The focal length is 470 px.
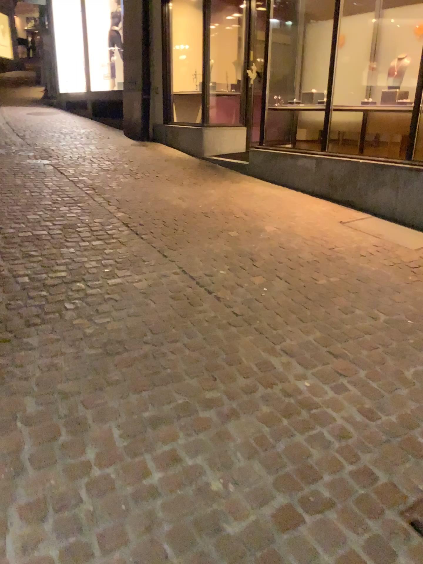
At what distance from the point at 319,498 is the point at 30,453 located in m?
1.00

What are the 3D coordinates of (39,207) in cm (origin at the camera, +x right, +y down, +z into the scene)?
(-157, -63, 429)

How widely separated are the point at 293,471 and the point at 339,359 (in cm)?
81

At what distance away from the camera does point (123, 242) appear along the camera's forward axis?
11.9 ft

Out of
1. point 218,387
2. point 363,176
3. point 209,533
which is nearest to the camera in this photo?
point 209,533

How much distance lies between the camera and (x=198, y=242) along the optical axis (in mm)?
3758

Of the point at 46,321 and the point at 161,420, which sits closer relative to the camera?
the point at 161,420

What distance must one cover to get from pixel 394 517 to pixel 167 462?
77 centimetres

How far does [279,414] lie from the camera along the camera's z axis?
6.30ft

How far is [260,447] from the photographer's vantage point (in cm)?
175

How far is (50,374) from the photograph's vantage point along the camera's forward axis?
80.4 inches

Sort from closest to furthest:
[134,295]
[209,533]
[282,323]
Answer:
[209,533]
[282,323]
[134,295]

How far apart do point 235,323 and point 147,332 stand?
50 cm

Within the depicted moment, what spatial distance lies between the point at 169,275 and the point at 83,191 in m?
2.19

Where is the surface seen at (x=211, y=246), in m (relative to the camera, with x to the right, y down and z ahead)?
(0.01, -0.23, 3.68)

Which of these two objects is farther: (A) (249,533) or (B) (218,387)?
(B) (218,387)

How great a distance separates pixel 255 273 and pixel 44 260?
1455 mm

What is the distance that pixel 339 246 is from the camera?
3850 millimetres

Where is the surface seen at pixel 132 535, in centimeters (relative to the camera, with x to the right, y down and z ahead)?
(-23, 76, 137)

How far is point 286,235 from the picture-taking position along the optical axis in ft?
13.2

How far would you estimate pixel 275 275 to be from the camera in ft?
10.6

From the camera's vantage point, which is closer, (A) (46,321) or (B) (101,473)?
(B) (101,473)

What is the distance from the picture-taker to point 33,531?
4.48 ft
